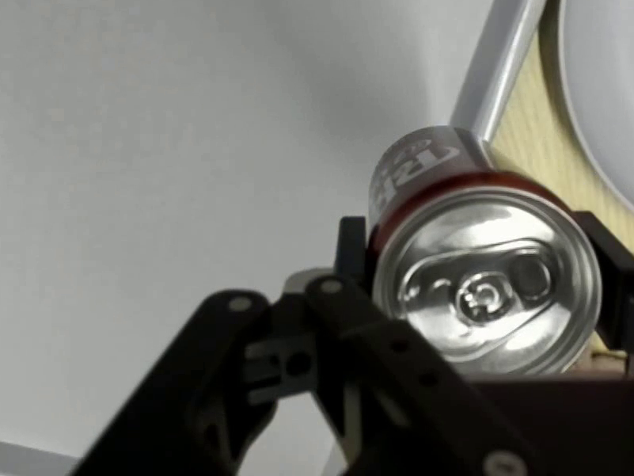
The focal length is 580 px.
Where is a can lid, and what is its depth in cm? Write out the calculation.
Pixel: (487, 267)
Opposite edges: (412, 213), (584, 347)
Apparent size = sqrt((584 - 412)^2 + (347 - 213)^2) = 218 px
True size: about 5.3 cm
Depth = focal length * true size / apparent size = 580 * 5.3 / 218 = 14.1 cm
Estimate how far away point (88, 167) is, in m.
0.304
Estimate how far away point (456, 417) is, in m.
0.076
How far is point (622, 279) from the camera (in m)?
0.131
